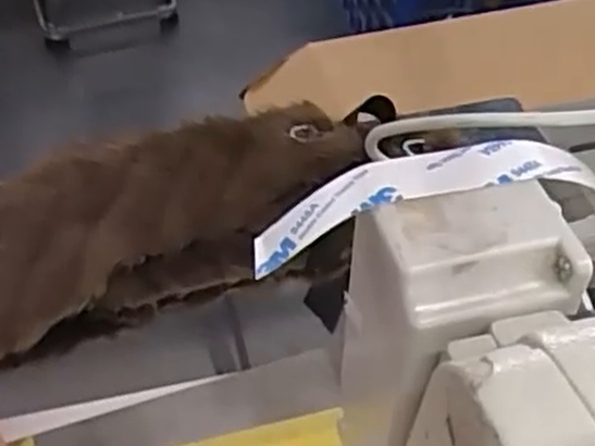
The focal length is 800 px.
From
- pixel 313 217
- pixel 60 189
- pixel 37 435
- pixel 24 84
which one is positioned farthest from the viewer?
pixel 24 84

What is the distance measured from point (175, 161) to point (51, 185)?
78 mm

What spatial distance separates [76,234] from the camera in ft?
1.534

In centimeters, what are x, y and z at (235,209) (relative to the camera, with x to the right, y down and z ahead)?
(-3.8, -0.8, 49.6)

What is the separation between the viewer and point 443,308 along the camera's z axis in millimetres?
186

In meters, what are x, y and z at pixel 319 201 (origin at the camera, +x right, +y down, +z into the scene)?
(0.006, -0.006, 0.209)

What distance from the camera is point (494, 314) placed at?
19.1 centimetres

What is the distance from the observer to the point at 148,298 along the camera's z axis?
1.569 ft

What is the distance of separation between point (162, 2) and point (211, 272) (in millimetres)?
1837

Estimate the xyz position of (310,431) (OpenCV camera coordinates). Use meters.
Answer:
(0.007, 0.112, 0.434)

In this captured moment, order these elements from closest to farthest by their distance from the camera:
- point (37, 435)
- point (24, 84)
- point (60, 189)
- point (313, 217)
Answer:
point (313, 217)
point (37, 435)
point (60, 189)
point (24, 84)

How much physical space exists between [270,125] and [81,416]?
0.223 metres

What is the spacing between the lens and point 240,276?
0.494 meters

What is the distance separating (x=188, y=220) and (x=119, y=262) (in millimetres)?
51

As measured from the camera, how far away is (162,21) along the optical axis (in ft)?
6.885

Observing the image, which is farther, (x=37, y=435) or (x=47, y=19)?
(x=47, y=19)

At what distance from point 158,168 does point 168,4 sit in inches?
69.77

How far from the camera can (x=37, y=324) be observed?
0.445 metres

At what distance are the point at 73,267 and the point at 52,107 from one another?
5.497ft

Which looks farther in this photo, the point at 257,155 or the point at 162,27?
the point at 162,27

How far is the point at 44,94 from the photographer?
2.029m

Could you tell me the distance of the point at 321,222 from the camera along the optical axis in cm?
20.4
